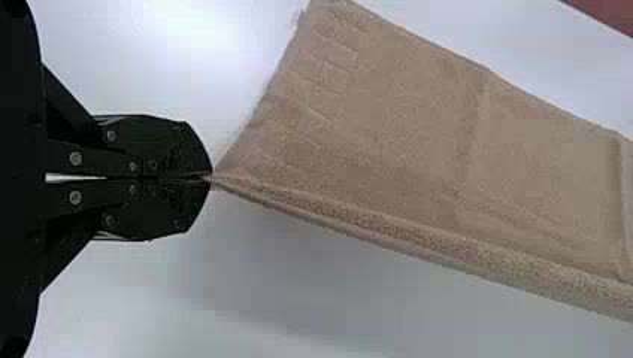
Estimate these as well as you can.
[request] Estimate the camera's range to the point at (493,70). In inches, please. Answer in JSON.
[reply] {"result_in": 14.9}
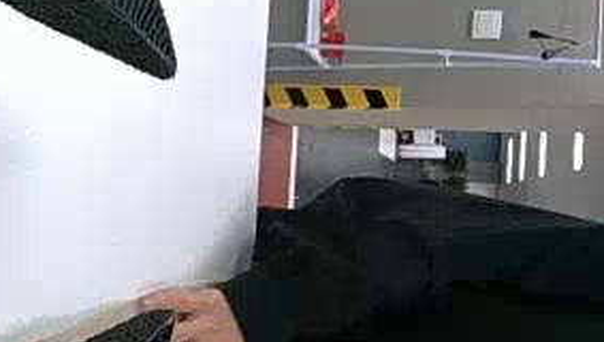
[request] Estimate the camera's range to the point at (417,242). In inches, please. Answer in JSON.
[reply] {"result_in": 20.3}
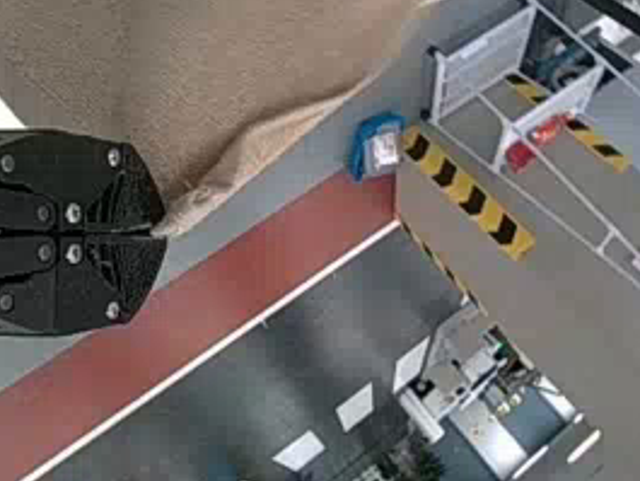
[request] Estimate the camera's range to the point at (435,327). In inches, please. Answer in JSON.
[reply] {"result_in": 259.5}
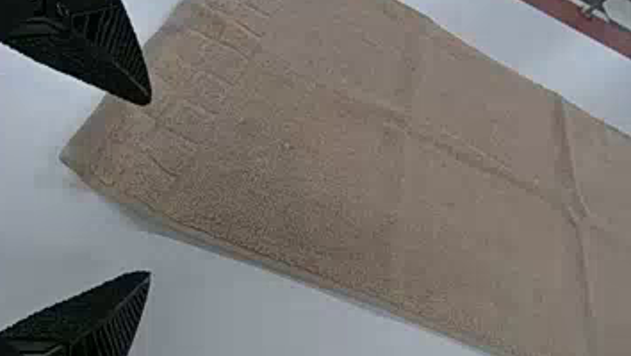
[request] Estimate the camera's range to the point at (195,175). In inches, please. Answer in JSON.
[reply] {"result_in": 9.5}
